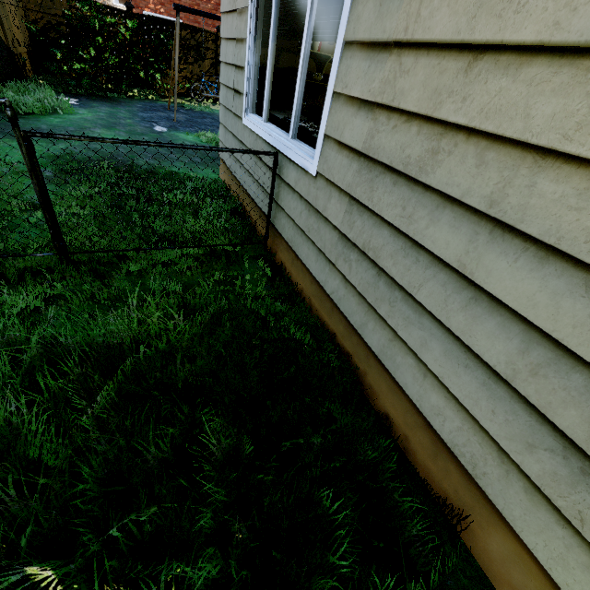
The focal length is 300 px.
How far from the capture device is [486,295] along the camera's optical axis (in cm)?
119

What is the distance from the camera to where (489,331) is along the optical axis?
1191 mm

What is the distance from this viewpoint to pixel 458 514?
54.2 inches

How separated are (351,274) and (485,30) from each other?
126cm

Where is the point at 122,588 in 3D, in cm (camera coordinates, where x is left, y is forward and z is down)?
(62, 105, 105)

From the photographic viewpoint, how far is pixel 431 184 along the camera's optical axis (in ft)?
4.40

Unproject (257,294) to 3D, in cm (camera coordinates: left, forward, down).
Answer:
(34, 270, 0)

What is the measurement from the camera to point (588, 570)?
992 millimetres

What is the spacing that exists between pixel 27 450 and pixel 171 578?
0.94 metres

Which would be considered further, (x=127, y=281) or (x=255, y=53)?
(x=255, y=53)

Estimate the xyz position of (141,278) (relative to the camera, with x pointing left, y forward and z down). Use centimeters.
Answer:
(137, 263, -14)

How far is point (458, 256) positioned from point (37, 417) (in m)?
2.11

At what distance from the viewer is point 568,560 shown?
104 cm

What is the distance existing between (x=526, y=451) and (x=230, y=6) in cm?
497

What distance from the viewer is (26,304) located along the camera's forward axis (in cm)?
217

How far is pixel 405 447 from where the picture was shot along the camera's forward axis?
1753 mm

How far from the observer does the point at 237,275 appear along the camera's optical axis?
2834 mm

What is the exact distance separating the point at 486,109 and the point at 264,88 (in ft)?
13.5

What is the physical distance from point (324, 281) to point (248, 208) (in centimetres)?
208

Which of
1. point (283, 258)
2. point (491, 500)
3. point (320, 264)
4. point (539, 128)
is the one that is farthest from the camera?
point (283, 258)

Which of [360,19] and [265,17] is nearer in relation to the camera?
[360,19]

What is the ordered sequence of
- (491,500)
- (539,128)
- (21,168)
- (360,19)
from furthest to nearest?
1. (21,168)
2. (360,19)
3. (491,500)
4. (539,128)

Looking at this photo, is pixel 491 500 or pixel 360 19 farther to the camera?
pixel 360 19
